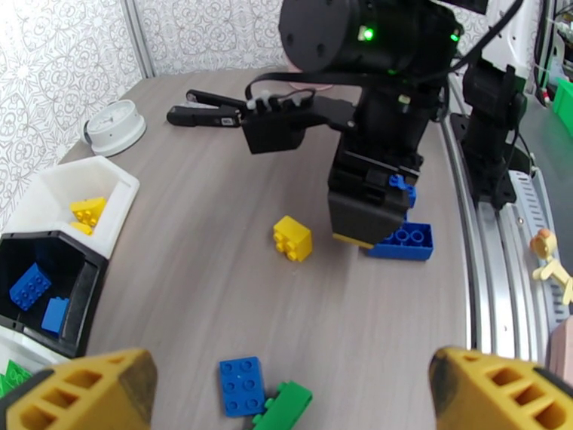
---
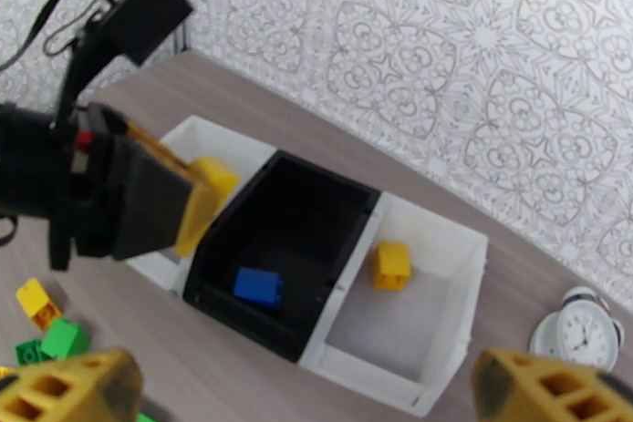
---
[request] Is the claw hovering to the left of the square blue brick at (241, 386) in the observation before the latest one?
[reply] no
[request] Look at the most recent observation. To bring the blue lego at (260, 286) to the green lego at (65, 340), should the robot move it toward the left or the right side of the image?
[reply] left
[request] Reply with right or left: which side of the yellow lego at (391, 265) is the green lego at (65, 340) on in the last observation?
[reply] left
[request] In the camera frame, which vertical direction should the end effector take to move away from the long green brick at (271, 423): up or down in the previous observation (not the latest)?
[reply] up
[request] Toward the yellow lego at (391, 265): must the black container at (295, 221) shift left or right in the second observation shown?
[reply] right
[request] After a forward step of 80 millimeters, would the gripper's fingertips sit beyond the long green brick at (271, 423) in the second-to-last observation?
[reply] yes
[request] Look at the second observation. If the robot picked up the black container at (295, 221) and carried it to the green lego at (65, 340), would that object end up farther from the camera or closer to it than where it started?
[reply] closer
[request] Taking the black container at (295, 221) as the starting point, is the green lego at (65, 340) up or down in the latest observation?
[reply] down
